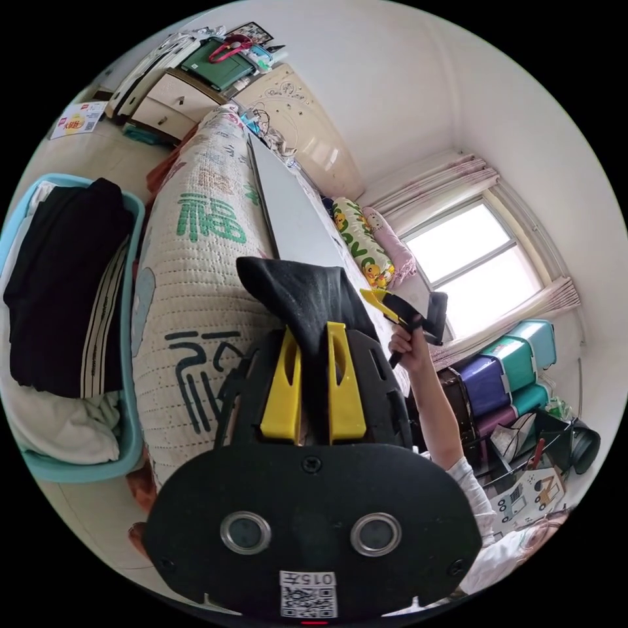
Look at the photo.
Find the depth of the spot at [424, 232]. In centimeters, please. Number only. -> 239.0
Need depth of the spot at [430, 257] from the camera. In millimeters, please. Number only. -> 2363
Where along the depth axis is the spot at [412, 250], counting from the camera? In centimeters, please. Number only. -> 250.9
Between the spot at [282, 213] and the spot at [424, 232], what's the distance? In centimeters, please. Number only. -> 286.2
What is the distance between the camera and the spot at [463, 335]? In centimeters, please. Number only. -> 185.5
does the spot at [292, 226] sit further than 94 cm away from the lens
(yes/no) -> No.
